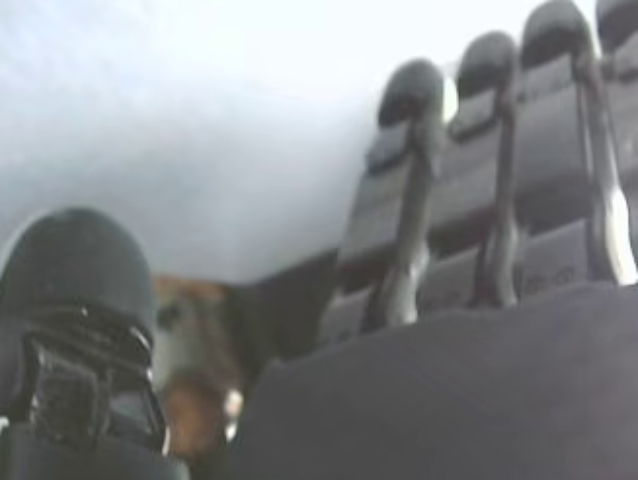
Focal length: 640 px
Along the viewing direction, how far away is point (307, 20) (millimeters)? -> 320mm
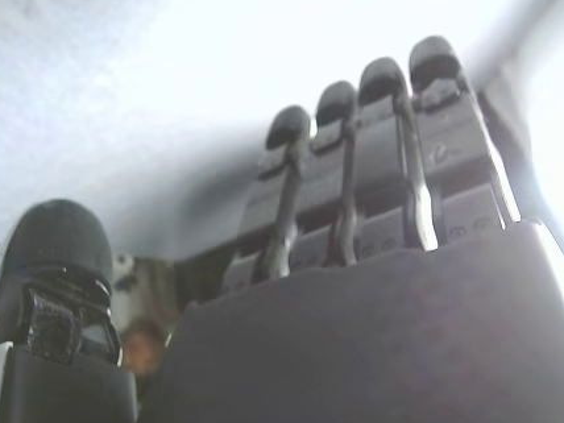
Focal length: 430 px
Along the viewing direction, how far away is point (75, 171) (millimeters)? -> 367mm
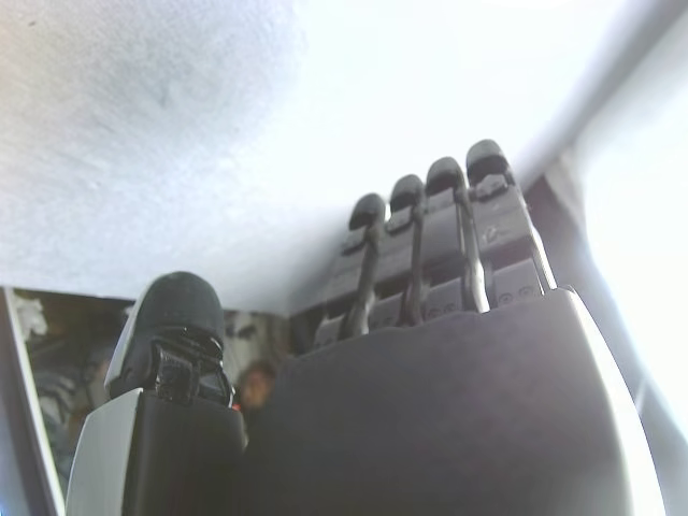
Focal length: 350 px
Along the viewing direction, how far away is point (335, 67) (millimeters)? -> 212mm
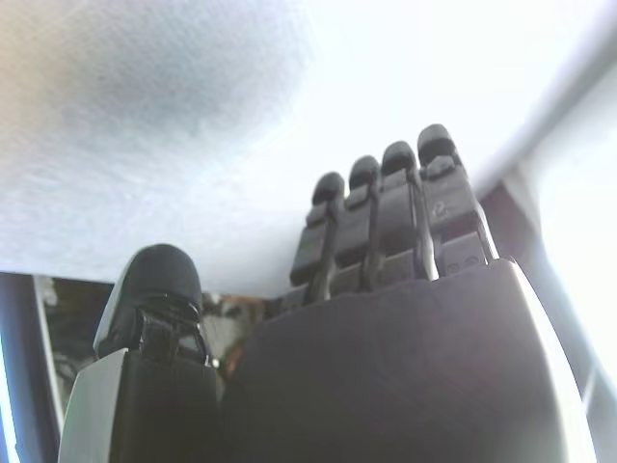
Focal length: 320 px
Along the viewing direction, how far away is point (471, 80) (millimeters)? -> 267mm
